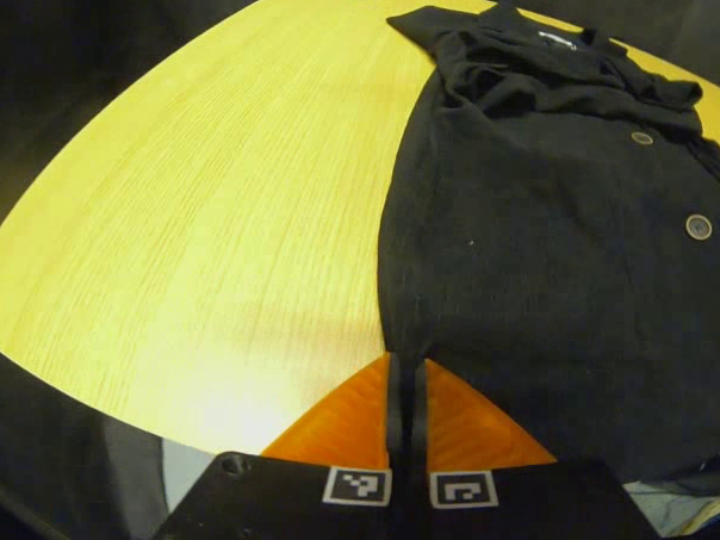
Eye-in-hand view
* **measured depth of the black buttoned garment at pixel [582, 255]:** 18.4cm
* **the yellow wooden table at pixel [212, 184] distance from viewpoint:** 20.0cm
* **range the black buttoned garment at pixel [582, 255] to the yellow wooden table at pixel [212, 184]:** 21.4cm
* **true distance point [316, 267] to point [309, 396]:** 6.8cm
* **estimated depth of point [168, 140]:** 21.6cm
* **distance from camera to point [309, 396]:** 14.6cm
* **camera range gap point [353, 78] over point [316, 267]:** 9.5cm
* **sensor-to-point [419, 200] distance:** 19.9cm
